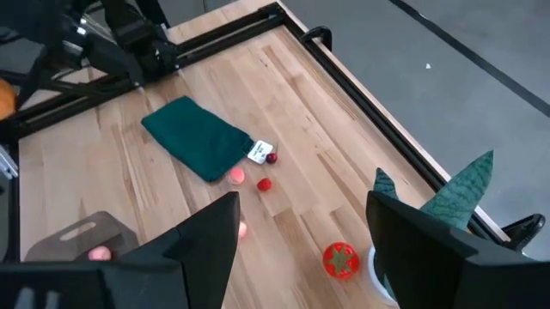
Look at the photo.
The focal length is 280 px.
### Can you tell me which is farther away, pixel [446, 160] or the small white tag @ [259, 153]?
pixel [446, 160]

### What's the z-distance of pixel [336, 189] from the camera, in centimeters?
52.0 cm

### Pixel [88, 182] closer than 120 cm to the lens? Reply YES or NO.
YES

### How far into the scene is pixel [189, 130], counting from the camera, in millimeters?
614 mm

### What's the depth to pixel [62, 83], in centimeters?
62.2 cm

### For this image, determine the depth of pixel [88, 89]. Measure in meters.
0.660 m

